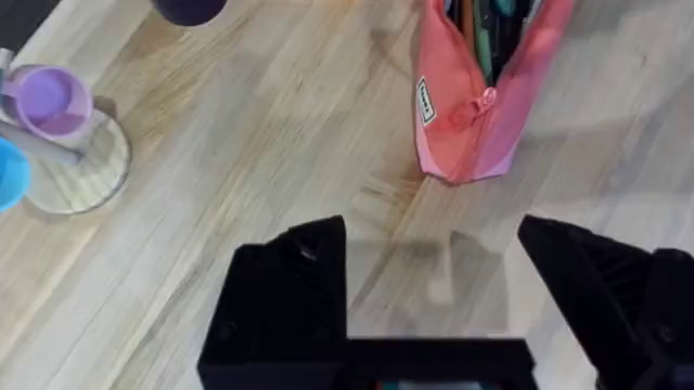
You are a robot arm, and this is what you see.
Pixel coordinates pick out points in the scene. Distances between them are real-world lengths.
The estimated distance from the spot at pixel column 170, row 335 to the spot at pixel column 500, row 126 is 31.5cm.
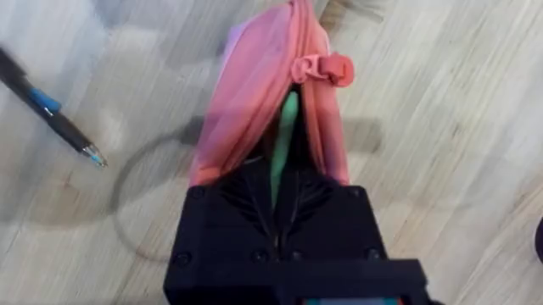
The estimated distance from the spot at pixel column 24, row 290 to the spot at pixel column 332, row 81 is 30.6cm.
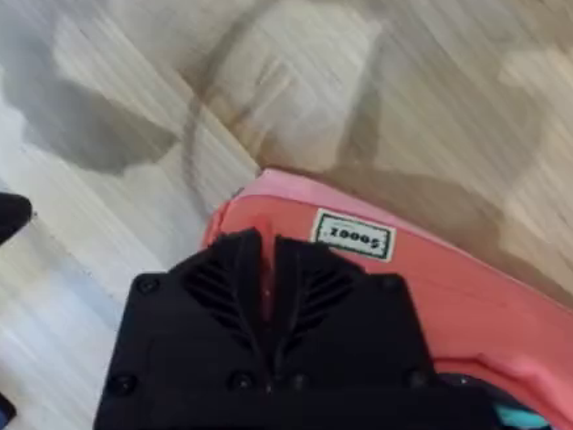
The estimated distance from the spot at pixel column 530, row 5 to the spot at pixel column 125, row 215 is 23.4cm.
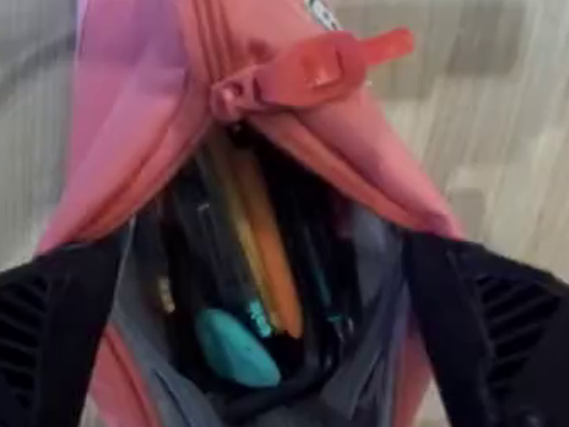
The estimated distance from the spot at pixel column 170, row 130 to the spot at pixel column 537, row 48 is 15.8cm.
